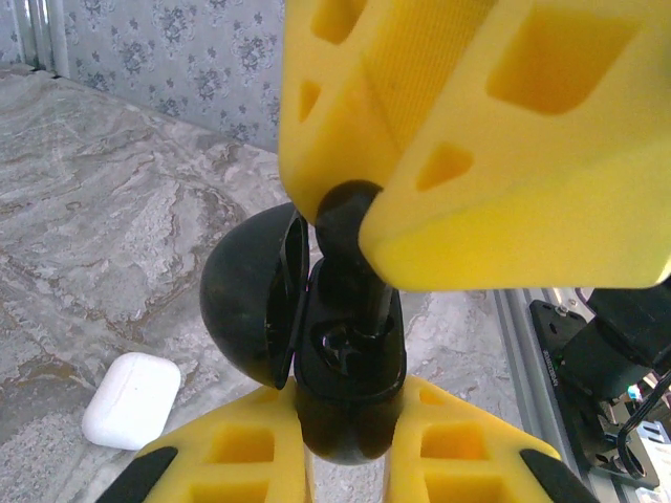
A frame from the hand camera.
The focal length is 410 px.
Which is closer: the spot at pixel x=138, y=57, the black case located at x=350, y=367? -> the black case located at x=350, y=367
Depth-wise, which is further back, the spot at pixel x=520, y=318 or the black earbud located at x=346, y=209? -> the spot at pixel x=520, y=318
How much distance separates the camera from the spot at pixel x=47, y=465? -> 22.3cm
